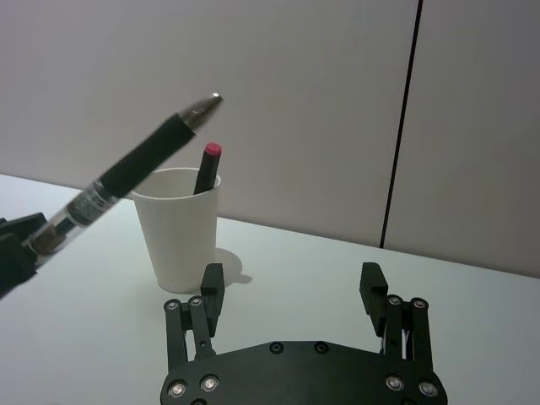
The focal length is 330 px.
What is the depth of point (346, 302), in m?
0.337
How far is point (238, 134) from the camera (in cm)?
45.0
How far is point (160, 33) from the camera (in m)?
0.432
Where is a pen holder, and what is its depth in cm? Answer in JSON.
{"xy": [179, 219], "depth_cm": 29.5}
